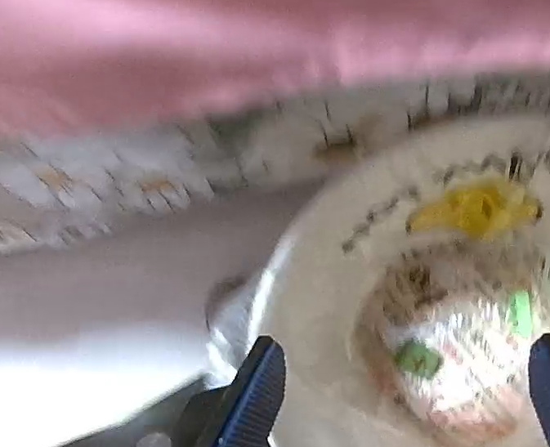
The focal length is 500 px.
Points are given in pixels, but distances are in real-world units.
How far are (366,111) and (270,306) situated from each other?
107 millimetres

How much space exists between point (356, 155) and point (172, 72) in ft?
0.514

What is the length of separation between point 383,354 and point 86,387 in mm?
385

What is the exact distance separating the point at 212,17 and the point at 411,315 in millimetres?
419

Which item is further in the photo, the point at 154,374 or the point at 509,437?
the point at 154,374

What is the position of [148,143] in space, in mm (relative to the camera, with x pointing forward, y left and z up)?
(213, 57, 34)

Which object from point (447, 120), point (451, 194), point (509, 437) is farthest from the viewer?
point (509, 437)

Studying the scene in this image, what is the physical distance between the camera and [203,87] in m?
0.137

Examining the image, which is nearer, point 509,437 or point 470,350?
point 509,437

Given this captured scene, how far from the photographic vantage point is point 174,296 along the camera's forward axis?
22.69 inches

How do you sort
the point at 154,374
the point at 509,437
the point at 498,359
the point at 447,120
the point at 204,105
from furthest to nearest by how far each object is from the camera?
the point at 154,374 → the point at 498,359 → the point at 509,437 → the point at 447,120 → the point at 204,105

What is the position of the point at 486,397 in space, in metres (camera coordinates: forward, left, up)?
(0.442, -0.202, -0.176)

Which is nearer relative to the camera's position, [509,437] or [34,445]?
[509,437]

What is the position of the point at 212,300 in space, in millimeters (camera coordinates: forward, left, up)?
(560, 73, -85)

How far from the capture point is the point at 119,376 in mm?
581

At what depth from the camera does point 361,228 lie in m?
0.308

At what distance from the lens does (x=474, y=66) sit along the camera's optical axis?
13.4 centimetres

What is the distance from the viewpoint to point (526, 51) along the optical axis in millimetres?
126

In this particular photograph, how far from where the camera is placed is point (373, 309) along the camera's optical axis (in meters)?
0.464

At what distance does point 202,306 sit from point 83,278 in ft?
0.593

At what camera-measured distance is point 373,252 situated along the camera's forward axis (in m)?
0.369

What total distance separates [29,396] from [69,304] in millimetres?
154

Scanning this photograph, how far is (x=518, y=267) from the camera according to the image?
1.341 feet
